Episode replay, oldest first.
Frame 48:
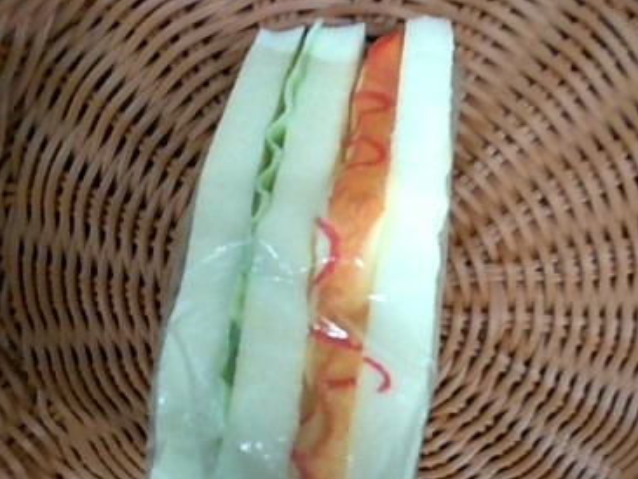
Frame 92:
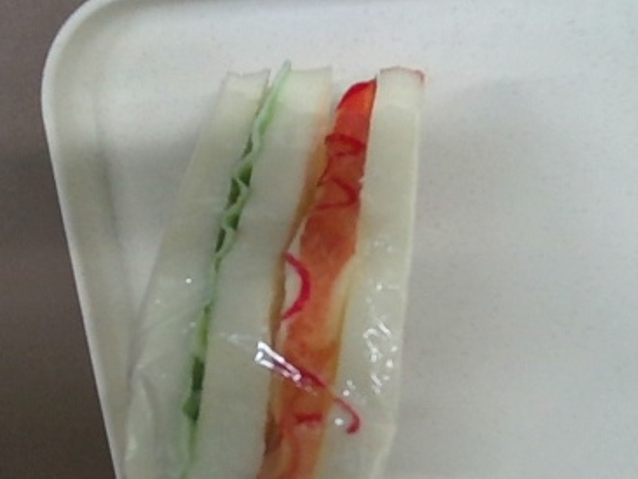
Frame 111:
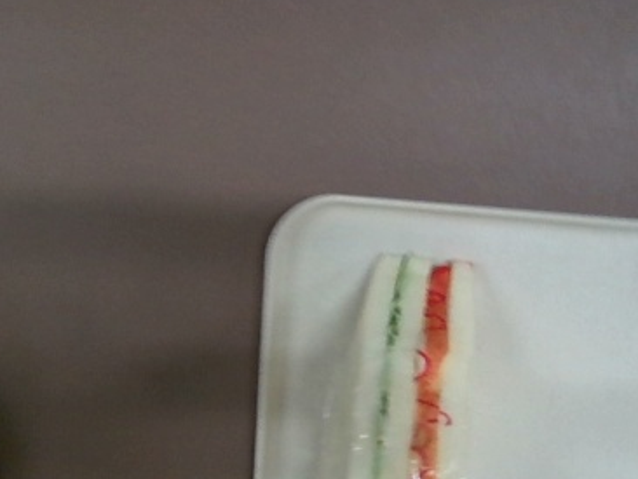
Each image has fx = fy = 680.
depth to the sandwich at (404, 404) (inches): 11.5
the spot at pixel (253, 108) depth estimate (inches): 13.3
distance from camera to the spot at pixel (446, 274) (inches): 13.1
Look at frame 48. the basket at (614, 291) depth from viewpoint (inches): 7.4
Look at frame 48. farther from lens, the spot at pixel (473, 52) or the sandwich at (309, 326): spot at pixel (473, 52)
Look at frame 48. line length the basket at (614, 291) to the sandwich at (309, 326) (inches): 4.3
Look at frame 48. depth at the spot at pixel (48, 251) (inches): 8.1
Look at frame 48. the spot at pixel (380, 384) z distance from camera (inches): 4.6
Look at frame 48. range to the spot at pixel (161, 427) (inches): 4.6
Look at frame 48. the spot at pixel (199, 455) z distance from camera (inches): 4.5
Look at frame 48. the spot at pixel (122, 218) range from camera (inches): 8.0
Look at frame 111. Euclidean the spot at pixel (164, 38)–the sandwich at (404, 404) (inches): 8.2
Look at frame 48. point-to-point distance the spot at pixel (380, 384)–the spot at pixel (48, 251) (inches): 5.2
